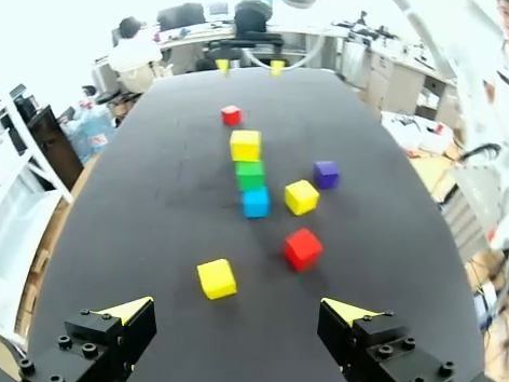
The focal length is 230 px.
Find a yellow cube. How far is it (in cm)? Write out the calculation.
Pixel: (217, 280)
Edge pixels: (201, 284), (233, 275)
Apparent size = √((233 - 201)² + (284 - 275)²) = 33 px
Real size ≈ 3.4 cm
Depth = focal length × real size / apparent size = 230 × 3.4 / 33 = 23.7 cm
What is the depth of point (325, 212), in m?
0.304
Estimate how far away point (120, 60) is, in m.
1.472
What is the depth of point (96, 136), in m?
1.728
